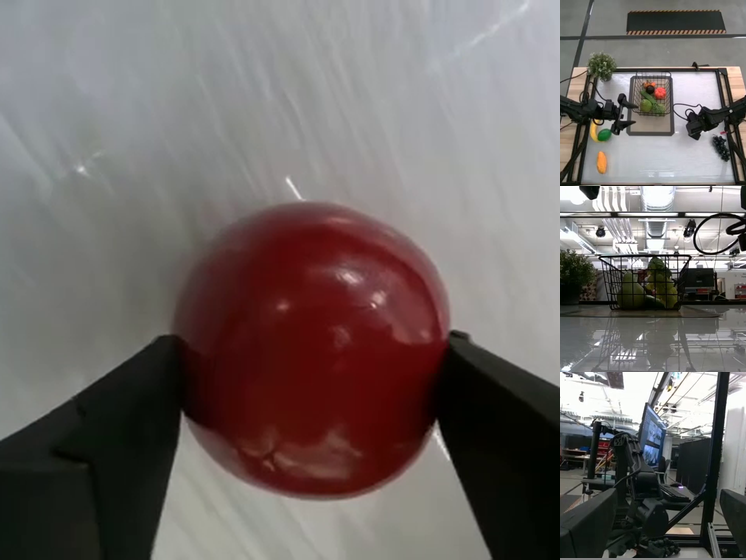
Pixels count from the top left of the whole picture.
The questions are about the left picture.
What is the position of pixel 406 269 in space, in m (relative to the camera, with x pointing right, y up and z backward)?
(0.024, 0.002, -0.096)

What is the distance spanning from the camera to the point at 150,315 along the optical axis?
138mm

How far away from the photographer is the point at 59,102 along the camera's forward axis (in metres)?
0.126

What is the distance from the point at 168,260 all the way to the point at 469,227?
0.287ft

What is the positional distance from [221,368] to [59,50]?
0.092 meters

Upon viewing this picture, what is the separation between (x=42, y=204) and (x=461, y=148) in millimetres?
116

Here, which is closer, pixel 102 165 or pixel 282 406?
pixel 282 406

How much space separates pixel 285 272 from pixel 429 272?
0.105 feet

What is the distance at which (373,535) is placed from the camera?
159 millimetres

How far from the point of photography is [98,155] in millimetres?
130

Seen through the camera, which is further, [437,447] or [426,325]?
[437,447]

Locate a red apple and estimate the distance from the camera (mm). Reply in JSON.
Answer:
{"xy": [312, 348], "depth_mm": 89}

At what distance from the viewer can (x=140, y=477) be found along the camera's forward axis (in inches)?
3.04

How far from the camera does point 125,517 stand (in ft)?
0.235

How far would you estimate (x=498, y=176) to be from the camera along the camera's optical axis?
0.489 ft

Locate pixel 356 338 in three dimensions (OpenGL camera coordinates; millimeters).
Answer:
(14, -10, -90)

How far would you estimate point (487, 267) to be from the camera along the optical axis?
0.153 meters

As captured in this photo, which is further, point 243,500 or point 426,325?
point 243,500
